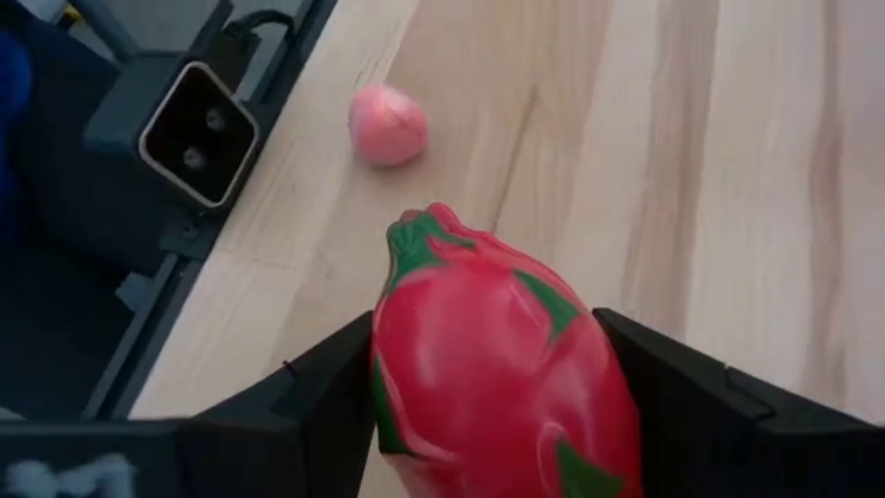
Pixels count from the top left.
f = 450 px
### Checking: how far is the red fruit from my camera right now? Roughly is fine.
7 cm

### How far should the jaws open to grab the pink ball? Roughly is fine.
3 cm

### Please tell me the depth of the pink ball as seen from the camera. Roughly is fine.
17 cm

